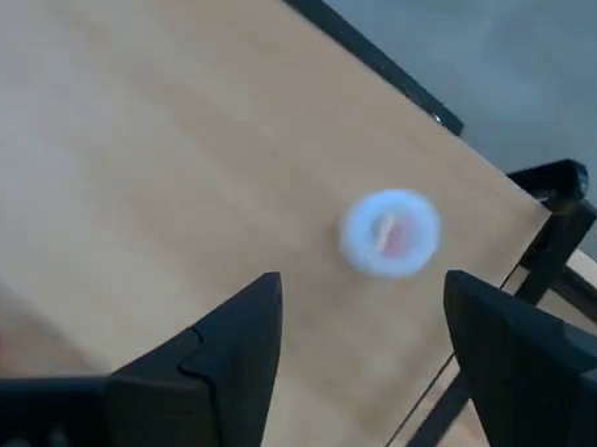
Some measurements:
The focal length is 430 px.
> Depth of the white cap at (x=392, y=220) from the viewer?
about 21.6 cm
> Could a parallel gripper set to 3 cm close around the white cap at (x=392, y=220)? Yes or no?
no
